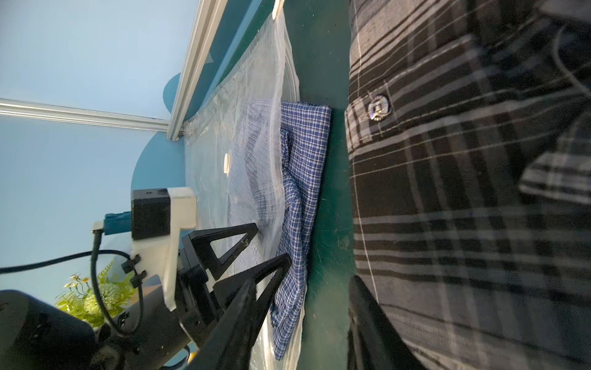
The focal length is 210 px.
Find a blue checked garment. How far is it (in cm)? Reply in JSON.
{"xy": [304, 118], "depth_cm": 21.9}
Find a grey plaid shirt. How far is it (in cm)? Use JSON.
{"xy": [471, 168], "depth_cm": 8.8}
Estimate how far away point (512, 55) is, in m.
0.08
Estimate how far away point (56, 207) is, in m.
0.62
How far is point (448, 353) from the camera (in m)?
0.10
